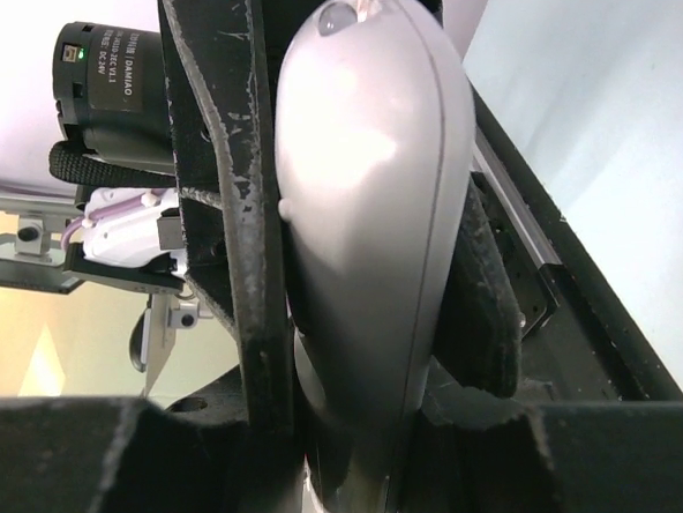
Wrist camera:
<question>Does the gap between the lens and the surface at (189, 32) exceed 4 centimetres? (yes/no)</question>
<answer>yes</answer>
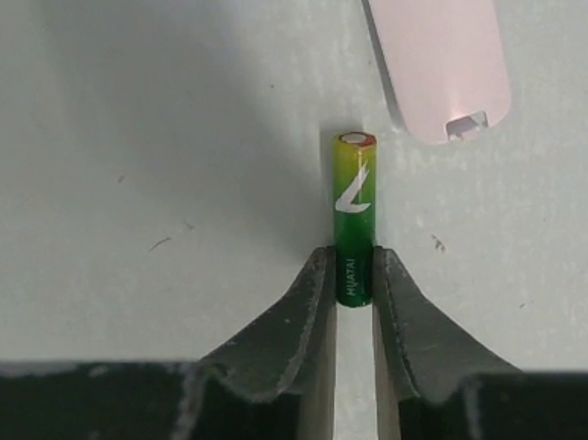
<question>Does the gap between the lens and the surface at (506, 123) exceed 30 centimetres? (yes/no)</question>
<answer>no</answer>
